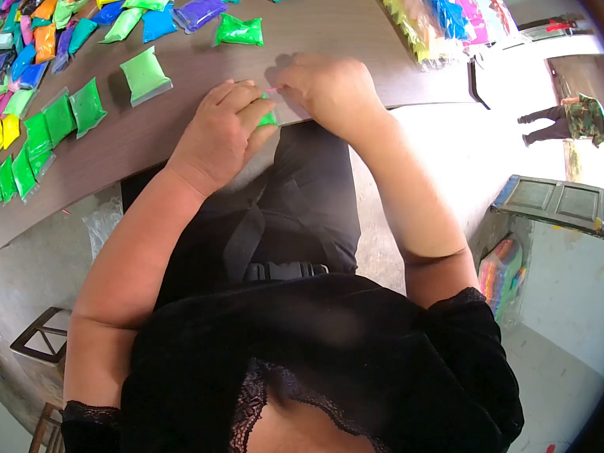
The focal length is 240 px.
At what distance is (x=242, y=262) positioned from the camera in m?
0.263

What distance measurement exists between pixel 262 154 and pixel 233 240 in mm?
702

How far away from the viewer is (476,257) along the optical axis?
1424 millimetres

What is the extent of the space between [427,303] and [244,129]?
264 mm

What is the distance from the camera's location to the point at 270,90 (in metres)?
0.268

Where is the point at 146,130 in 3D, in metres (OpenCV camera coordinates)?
(-0.188, -0.118, 0.234)

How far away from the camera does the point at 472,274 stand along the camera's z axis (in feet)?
0.774

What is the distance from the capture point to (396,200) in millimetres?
258

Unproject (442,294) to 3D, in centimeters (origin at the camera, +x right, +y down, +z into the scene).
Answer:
(15.4, 7.3, 22.3)

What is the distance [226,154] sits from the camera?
8.85 inches

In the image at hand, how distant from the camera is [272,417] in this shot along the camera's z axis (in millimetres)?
140

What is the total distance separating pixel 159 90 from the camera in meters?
0.221

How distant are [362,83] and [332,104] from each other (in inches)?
1.74

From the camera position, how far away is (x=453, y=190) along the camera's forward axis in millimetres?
1240

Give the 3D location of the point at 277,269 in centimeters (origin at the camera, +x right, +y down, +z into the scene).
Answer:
(-2.7, 5.0, 27.5)

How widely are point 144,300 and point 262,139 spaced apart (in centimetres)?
22.2
